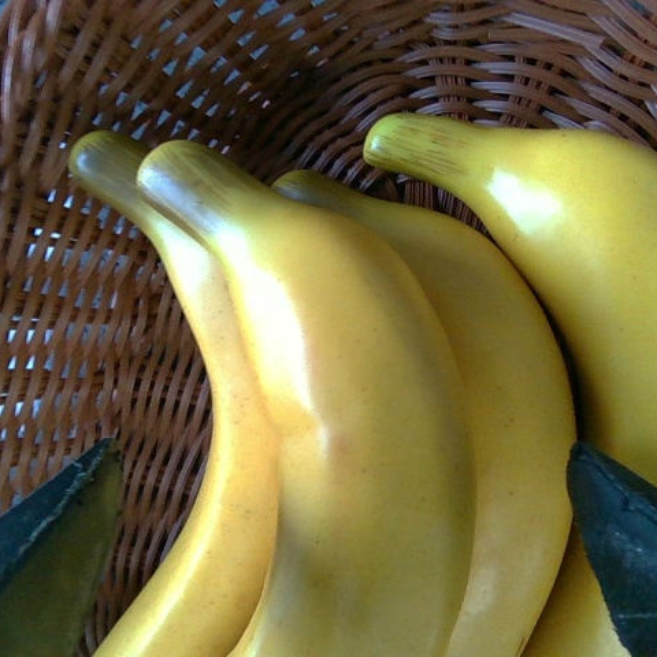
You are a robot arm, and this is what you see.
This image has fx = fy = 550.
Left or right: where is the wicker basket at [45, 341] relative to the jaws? Left.
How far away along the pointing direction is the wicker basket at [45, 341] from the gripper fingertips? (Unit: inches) 2.4 inches.
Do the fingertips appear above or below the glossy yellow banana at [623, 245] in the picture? Below.
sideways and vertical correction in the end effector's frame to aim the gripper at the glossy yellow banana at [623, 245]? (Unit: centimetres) Right 5.5 centimetres and up 3.2 centimetres.
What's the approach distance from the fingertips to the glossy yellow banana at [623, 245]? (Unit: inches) 1.0 inches.
